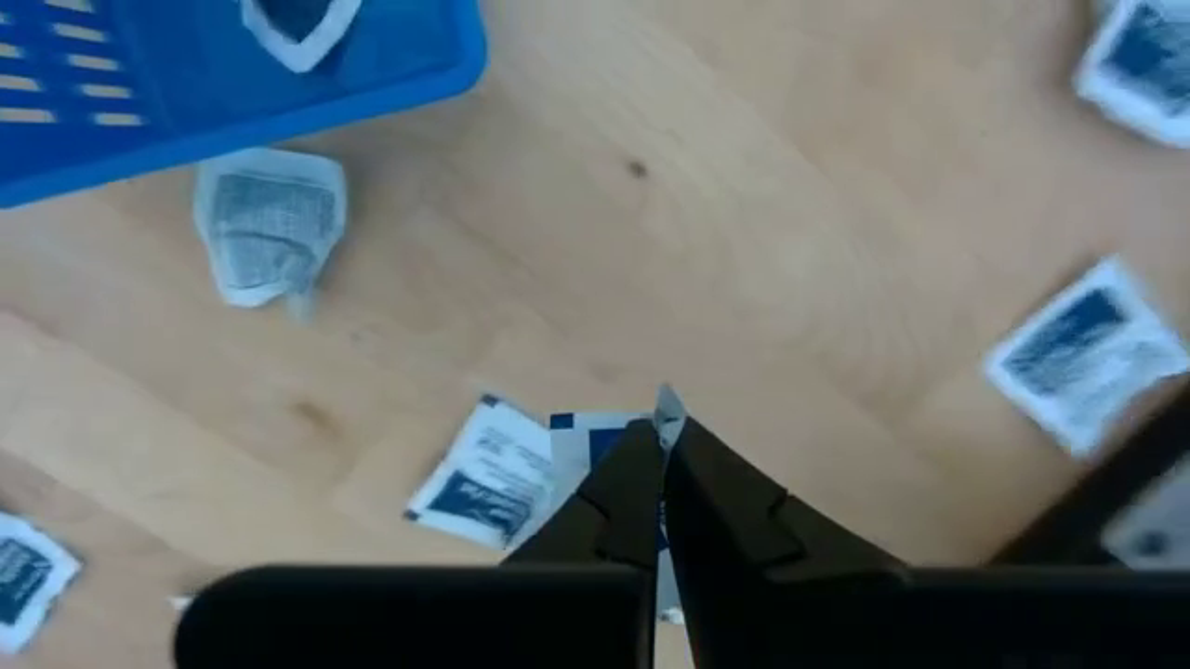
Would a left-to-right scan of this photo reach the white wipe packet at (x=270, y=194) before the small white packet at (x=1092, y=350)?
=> Yes
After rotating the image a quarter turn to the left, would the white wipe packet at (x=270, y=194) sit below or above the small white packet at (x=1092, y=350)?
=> Below
